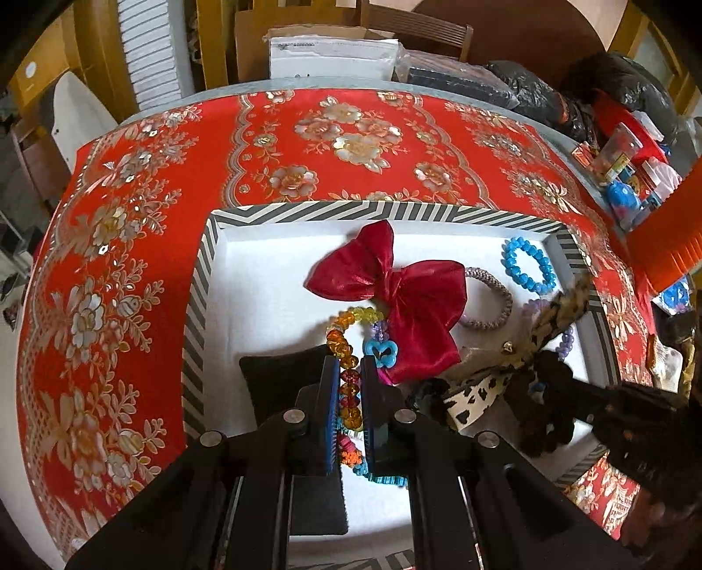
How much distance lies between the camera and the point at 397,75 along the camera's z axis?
41.6cm

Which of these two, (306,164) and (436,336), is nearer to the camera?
(436,336)

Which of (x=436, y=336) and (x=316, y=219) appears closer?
(x=436, y=336)

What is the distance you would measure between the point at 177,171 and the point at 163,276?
0.13 m

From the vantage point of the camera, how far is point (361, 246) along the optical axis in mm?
182

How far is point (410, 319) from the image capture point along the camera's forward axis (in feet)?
0.53

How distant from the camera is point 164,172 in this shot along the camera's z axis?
220 mm

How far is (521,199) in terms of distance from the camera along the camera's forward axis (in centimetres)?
27.4

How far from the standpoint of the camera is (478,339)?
18.2cm

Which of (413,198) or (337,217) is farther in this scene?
(413,198)

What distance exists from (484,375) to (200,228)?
0.24 metres

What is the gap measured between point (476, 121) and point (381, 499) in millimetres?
521

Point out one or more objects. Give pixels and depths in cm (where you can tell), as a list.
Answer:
- red floral tablecloth (132,263): 17.3 cm
- red satin bow (408,298): 16.7 cm
- grey woven bangle (492,303)
- blue bead bracelet (529,265)

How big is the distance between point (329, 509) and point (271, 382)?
75 millimetres

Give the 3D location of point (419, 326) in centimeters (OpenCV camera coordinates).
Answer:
(4.1, 1.9, 16.0)

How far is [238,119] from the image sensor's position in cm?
27.2

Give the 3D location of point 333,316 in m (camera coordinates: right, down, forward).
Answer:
(-0.012, 0.014, 0.175)

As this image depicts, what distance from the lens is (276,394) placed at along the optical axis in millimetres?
124
